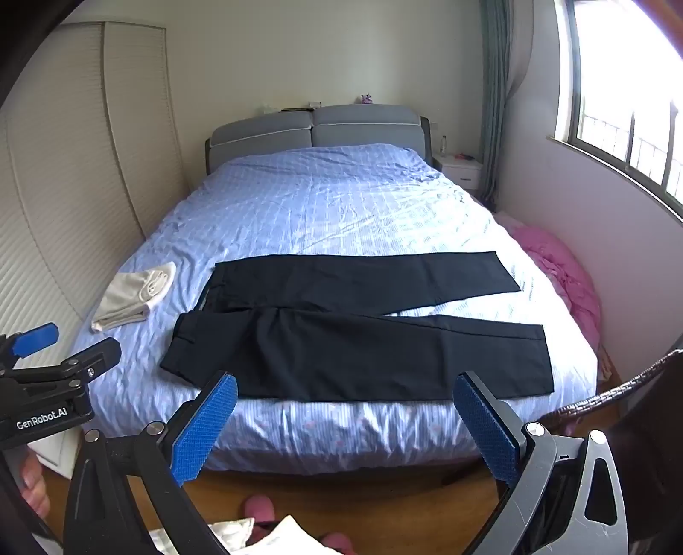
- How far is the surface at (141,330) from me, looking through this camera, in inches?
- About 22.6 inches.
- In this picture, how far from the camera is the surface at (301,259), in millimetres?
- About 742 millimetres.
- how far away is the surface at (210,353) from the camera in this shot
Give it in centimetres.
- About 50.7 centimetres.
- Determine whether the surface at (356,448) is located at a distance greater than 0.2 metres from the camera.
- Yes.
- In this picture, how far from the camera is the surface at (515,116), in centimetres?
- About 133.7 centimetres.
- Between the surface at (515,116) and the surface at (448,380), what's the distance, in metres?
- About 2.056 metres.
